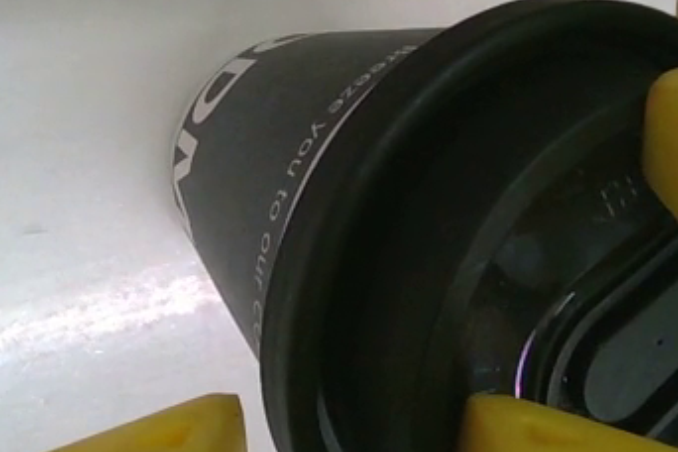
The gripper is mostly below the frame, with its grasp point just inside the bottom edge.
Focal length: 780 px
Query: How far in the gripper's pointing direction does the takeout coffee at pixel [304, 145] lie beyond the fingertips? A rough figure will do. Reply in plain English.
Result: The forward offset of the takeout coffee at pixel [304, 145] from the gripper's fingertips along the gripper's axis is 3 centimeters.
